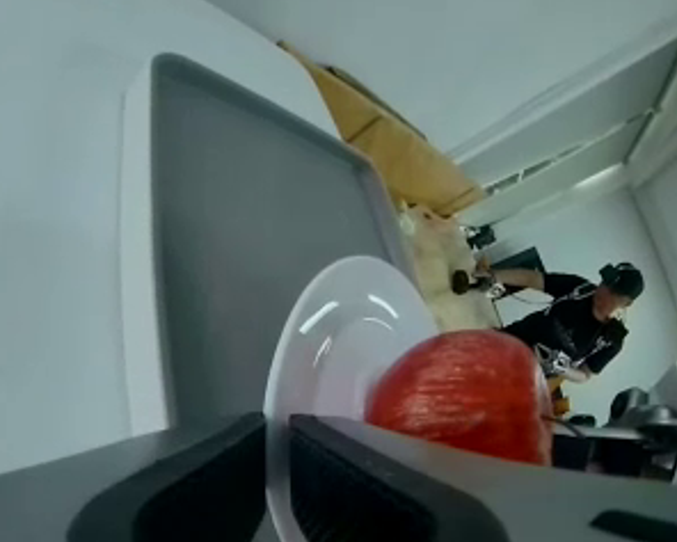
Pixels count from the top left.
Query: For this image, determine the depth of point (154, 149). [centimetres]
Result: 13.7 cm
Query: How far is point (378, 28) from me, looking through this camera in centimetres?
Result: 62.8 cm
Query: What is the direct line distance between point (154, 149) and point (376, 142) in centimetres?
Result: 89.4 cm
Query: What's the depth of point (376, 142) in this frame in centimetres?
Result: 95.4 cm
Query: depth of point (129, 138)
[centimetres]
Result: 15.0 cm
Query: Any idea how far point (300, 479) is from point (550, 193) in centimetres?
Result: 458.0 cm
Query: Does point (550, 193) sit beyond the 500 cm mark from the camera?
Result: no
Query: What's the distance from my viewpoint to point (298, 469) in centimetres?
Result: 10.0 cm
